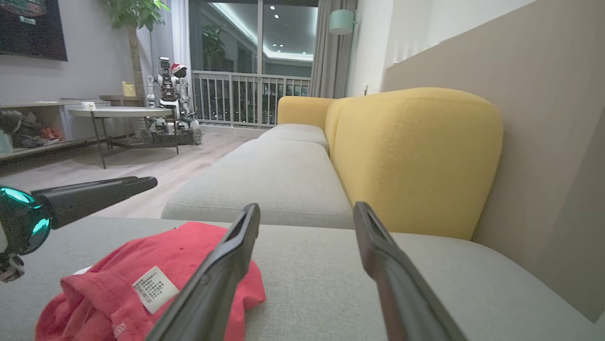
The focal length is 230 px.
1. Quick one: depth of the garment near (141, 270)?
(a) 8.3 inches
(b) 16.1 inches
(a)
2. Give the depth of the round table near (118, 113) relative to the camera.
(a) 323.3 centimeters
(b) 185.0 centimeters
(b)
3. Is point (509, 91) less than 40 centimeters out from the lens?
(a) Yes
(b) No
(b)
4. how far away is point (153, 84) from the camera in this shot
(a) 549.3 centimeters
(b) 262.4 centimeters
(b)
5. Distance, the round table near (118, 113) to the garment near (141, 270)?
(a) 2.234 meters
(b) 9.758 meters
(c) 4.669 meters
(a)
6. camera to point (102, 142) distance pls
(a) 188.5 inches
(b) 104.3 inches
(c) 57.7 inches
(b)
